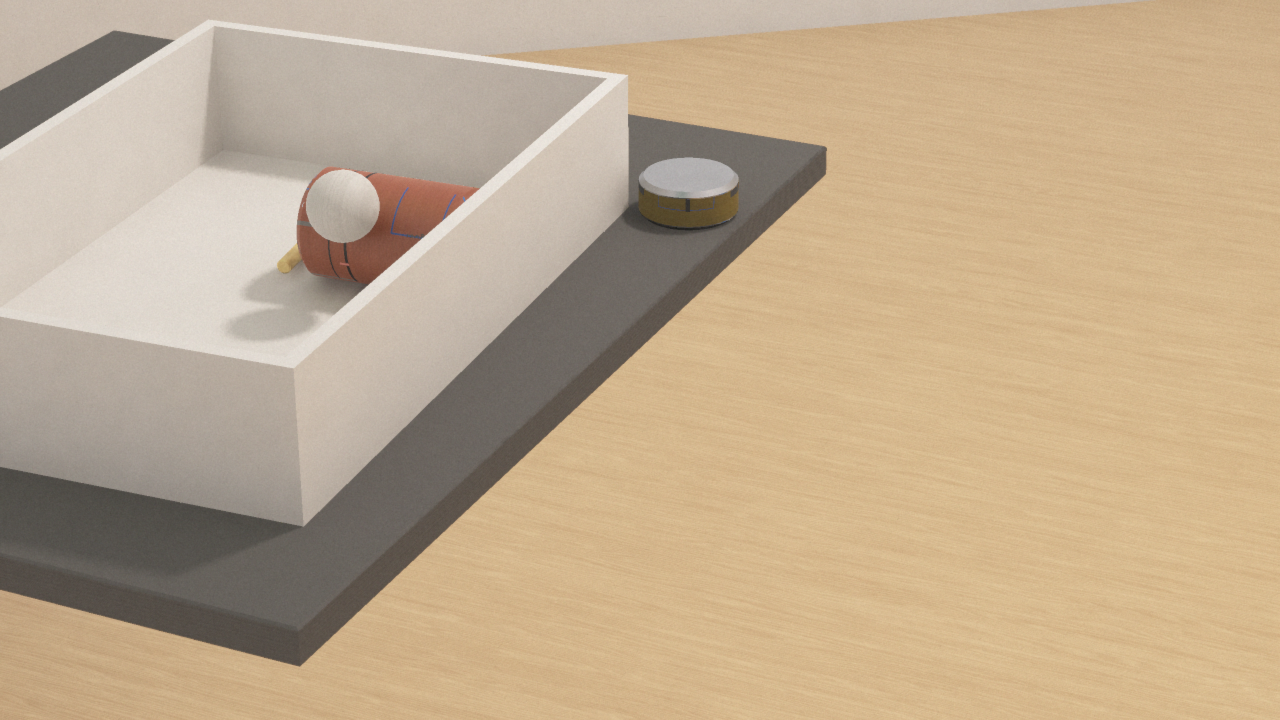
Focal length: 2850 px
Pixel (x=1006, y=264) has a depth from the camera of 4.41 meters.
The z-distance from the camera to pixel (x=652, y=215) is 2.40 meters.
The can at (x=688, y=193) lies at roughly 2.38 meters from the camera.
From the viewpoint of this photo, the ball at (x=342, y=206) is 2.18 meters away.
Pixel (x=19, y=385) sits 1.98 meters from the camera.
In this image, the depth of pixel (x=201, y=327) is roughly 2.22 meters.
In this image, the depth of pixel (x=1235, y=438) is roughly 3.88 meters.
